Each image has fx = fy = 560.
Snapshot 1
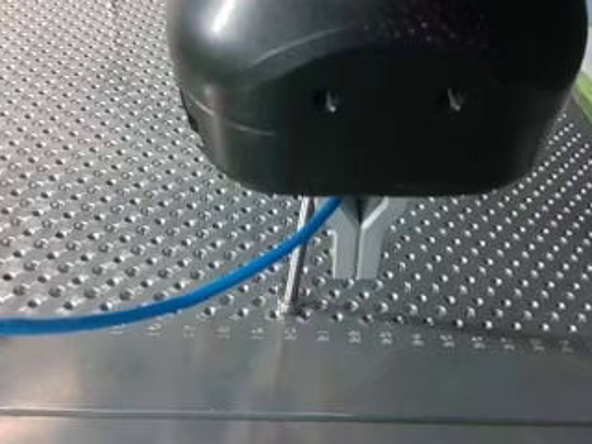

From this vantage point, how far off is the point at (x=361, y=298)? approximately 372 millimeters
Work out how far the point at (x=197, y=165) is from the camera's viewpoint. approximately 456 millimeters
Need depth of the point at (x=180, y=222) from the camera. approximately 401 millimeters
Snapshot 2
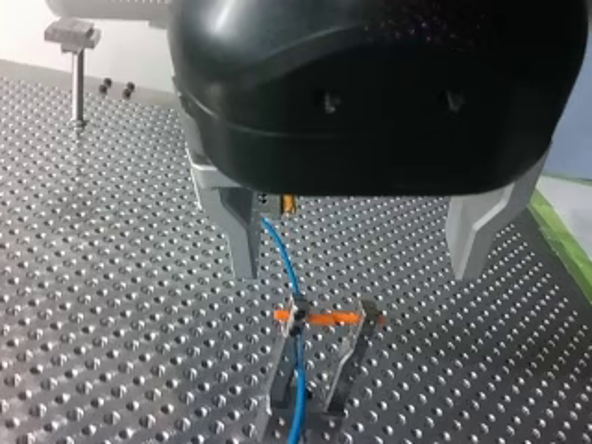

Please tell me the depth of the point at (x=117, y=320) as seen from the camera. approximately 392 millimeters
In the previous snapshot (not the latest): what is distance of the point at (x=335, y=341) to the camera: approximately 338 millimeters
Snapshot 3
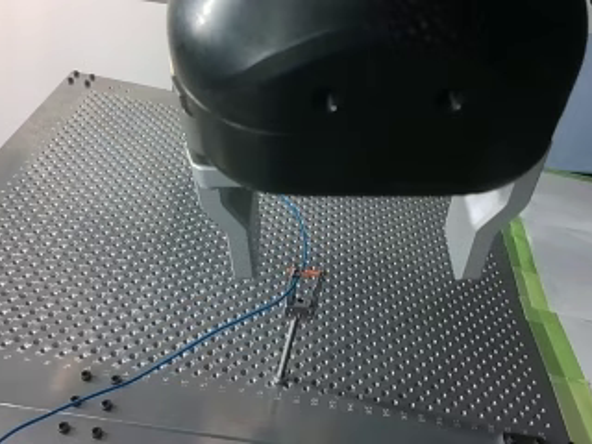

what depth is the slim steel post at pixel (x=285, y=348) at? approximately 586 millimeters
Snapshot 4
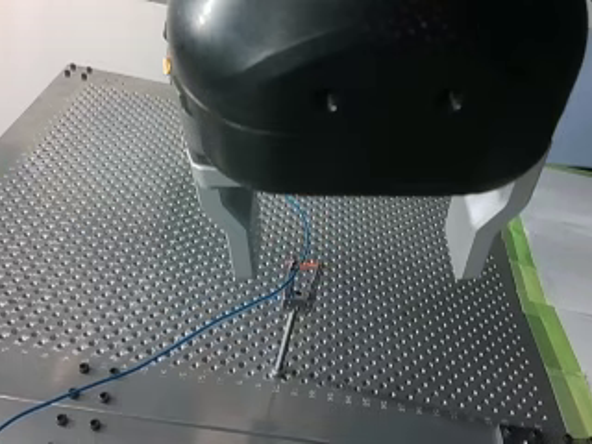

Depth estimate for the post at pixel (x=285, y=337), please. approximately 583 millimeters
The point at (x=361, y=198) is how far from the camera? approximately 917 millimeters
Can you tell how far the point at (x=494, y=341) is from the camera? approximately 714 millimeters
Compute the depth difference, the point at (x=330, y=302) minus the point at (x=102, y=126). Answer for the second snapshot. approximately -193 millimeters
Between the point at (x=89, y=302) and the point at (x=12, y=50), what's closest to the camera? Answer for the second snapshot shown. the point at (x=89, y=302)
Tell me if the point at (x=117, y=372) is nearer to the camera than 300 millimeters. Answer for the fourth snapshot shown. no
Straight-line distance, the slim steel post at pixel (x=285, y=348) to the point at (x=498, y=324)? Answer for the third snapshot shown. approximately 327 millimeters
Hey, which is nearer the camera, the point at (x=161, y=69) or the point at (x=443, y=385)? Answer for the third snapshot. the point at (x=443, y=385)
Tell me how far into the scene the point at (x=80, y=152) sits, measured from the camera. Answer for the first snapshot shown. approximately 449 millimeters
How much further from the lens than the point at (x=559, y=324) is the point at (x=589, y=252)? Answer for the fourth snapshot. approximately 162 millimeters
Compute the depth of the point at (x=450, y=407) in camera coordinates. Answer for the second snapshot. approximately 388 millimeters
